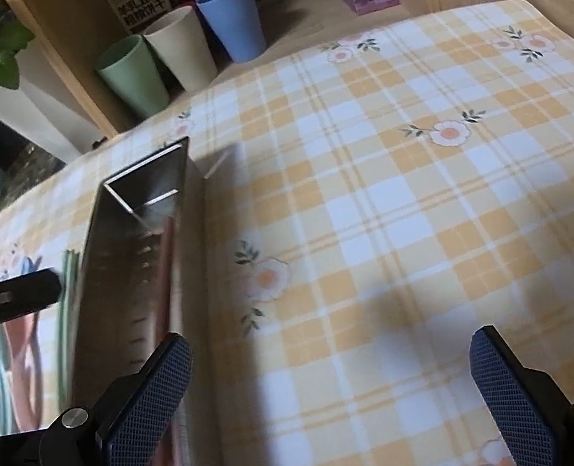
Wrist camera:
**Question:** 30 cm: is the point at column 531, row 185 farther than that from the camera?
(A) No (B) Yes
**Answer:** A

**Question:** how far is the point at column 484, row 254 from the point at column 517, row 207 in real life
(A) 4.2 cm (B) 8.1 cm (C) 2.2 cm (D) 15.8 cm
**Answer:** A

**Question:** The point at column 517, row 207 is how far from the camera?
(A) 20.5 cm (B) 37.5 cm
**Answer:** A

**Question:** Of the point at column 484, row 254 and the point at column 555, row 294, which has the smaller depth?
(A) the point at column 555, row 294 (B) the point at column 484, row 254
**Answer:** A

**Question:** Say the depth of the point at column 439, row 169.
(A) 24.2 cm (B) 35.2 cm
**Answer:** A

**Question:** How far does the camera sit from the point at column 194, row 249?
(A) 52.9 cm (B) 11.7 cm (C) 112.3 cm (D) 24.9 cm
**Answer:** D

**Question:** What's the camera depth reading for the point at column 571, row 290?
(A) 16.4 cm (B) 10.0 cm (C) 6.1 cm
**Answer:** A

